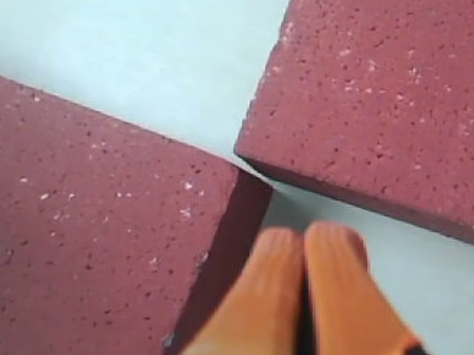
The lateral shift required before the jaws line up with the brick at <103, 235> is 8.5 centimetres to the left.
Along the gripper's pointing direction, the brick at <103, 235> lies ahead of the fingertips by 15.9 centimetres.
